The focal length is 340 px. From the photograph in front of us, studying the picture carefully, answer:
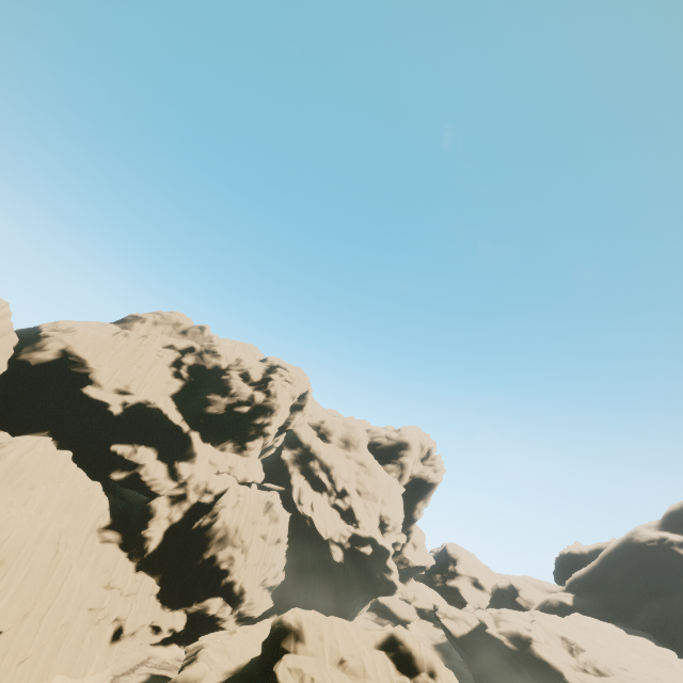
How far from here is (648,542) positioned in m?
66.4

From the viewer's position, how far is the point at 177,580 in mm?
39594

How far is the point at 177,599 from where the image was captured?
39281 mm

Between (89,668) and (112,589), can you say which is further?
(112,589)

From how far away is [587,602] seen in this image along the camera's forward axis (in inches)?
2544

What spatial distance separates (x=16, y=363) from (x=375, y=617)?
86516 mm

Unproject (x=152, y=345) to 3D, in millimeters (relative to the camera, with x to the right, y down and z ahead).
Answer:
(-30594, 603, 55156)

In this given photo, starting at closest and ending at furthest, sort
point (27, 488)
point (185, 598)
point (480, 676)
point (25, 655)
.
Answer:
point (25, 655), point (27, 488), point (185, 598), point (480, 676)

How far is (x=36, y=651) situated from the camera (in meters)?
23.6

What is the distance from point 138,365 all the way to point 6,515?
94.8 feet

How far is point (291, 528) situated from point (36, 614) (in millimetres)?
37721

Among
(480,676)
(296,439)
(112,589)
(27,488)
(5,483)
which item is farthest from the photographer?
(296,439)

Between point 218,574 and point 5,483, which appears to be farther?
point 218,574

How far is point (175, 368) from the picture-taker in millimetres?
54500

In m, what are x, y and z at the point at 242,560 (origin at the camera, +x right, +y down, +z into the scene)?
(-12.30, 27.33, 42.56)

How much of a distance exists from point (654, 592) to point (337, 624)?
73.7m

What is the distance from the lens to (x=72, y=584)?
83.6ft

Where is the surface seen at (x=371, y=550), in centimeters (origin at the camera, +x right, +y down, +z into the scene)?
(488, 3351, 5484)

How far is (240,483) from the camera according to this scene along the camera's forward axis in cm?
4700

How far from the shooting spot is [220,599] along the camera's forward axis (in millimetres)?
40281

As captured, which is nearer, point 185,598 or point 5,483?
point 5,483

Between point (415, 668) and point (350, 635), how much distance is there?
4.42 meters

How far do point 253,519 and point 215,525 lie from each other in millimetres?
6673
